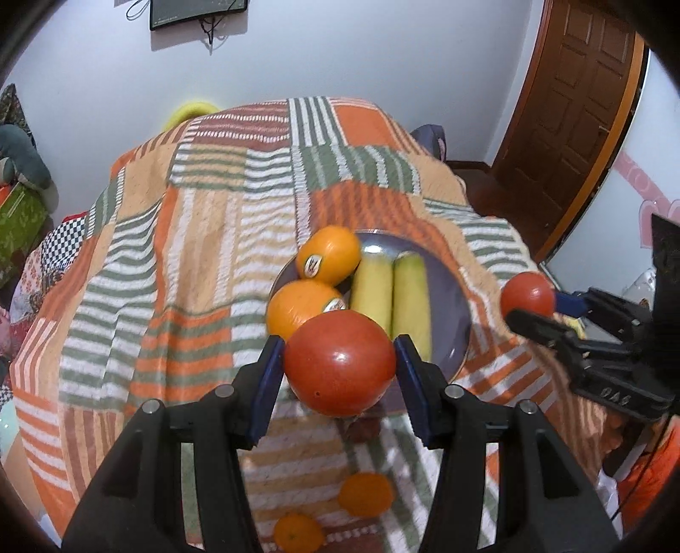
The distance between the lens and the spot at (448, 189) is 45.8 cm.
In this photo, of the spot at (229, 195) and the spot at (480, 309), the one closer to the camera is the spot at (480, 309).
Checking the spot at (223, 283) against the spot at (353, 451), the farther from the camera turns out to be the spot at (223, 283).
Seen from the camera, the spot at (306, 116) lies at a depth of 46.7 cm.
